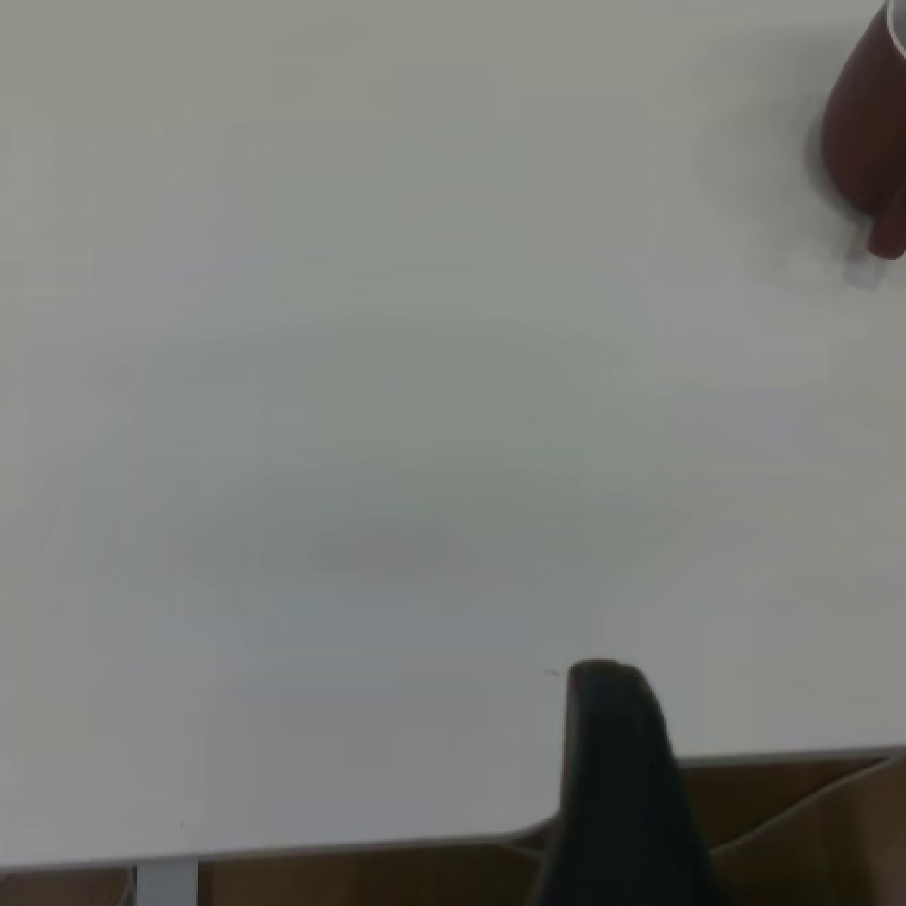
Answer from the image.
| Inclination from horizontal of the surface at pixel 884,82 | 87° |
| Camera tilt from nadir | 26° |
